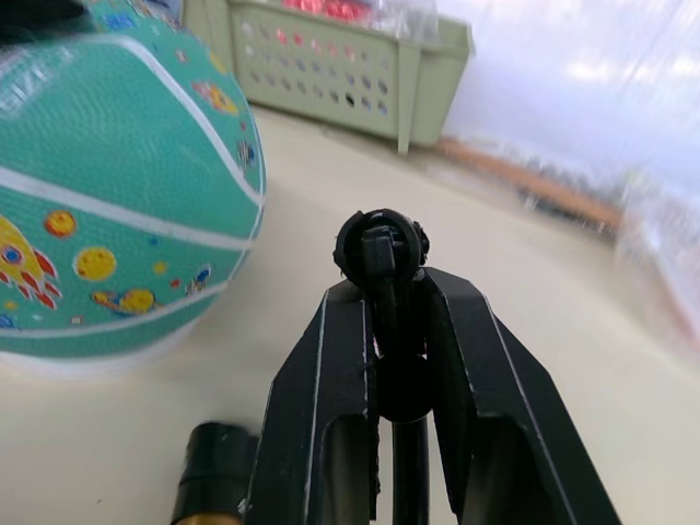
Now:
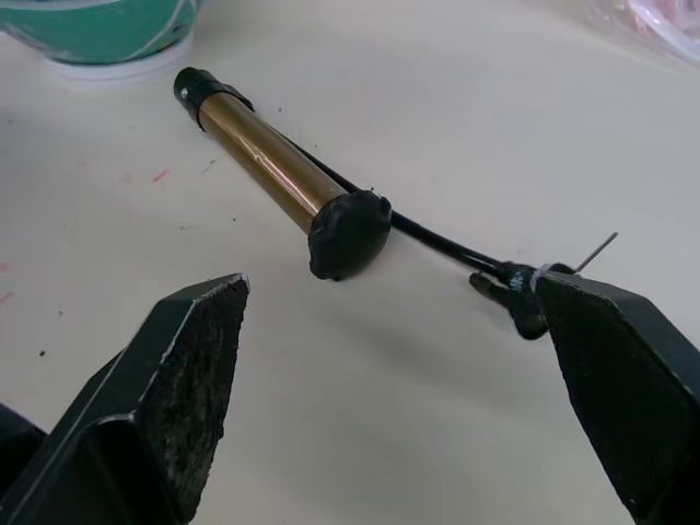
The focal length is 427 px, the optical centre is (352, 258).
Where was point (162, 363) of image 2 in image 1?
on the gripper
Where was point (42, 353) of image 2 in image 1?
out of view
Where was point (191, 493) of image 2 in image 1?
on the gripper
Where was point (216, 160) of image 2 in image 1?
out of view
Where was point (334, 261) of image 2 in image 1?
out of view
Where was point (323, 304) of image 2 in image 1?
out of view
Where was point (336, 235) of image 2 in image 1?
out of view
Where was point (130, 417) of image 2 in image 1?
on the gripper
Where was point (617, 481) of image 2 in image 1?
on the gripper
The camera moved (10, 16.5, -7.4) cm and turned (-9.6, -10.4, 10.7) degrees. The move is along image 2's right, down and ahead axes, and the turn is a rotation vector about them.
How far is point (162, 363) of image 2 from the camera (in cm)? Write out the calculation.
Match in image 1: it moves with the camera, so can't triangulate
Estimated depth ≈ 6.1 cm
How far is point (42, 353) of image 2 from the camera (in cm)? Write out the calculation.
Match in image 1: out of view, so can't triangulate
Estimated depth ≈ 18.3 cm
